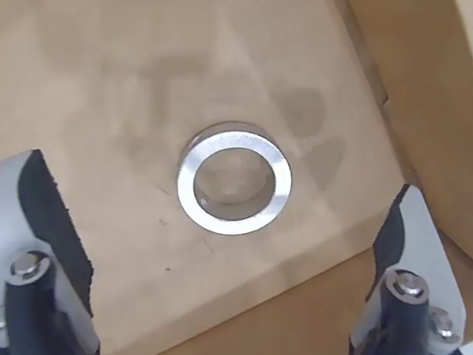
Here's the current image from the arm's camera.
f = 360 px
How much jaw opening does the metal flanged bushing at (238, 216) require?
a) 10 centimetres b) 3 centimetres c) 5 centimetres
Answer: c
Compute the depth of the metal flanged bushing at (238, 216) in camera coordinates.
a) 17 centimetres b) 29 centimetres
Answer: a
